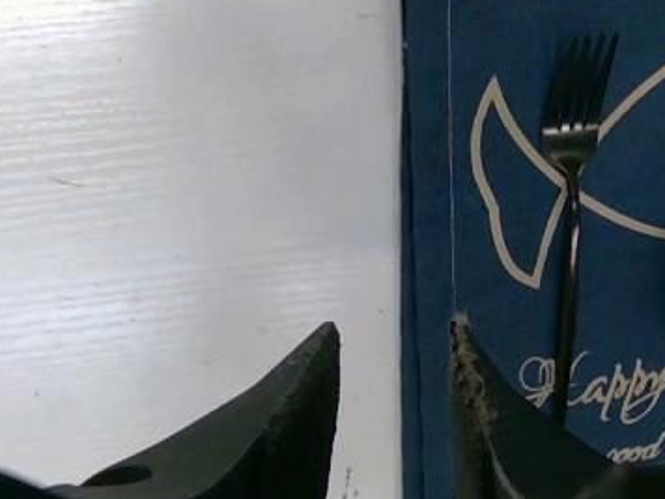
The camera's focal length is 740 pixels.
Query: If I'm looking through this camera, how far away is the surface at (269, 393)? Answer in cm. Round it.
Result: 11
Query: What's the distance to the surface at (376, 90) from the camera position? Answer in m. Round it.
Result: 0.29
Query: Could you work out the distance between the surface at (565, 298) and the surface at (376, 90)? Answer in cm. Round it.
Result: 13
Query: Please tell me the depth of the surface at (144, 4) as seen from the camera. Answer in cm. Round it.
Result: 26
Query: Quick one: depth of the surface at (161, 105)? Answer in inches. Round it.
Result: 11
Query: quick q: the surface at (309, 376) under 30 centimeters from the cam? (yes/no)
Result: Yes.
